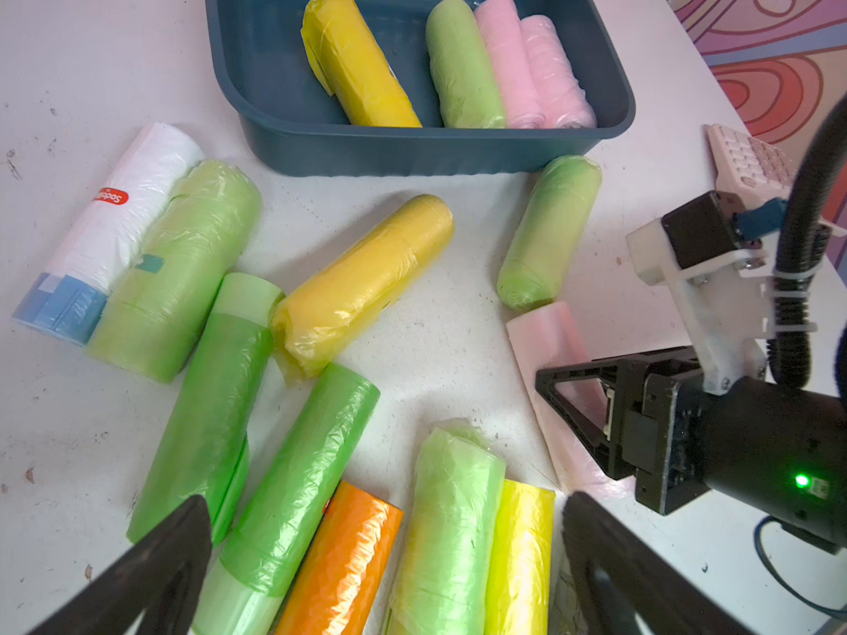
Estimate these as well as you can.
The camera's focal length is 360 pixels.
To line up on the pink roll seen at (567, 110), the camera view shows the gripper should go up.
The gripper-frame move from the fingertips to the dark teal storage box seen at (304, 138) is 5 cm left, 8 cm up and 20 cm forward.
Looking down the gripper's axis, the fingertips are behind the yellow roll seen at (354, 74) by 28 cm.
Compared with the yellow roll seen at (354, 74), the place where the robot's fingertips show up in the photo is lower.
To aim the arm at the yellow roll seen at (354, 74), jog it 2 cm left and 12 cm up.
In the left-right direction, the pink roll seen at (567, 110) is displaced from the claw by 18 cm right.
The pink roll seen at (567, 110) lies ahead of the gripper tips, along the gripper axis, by 32 cm.
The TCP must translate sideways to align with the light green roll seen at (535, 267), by 12 cm right.
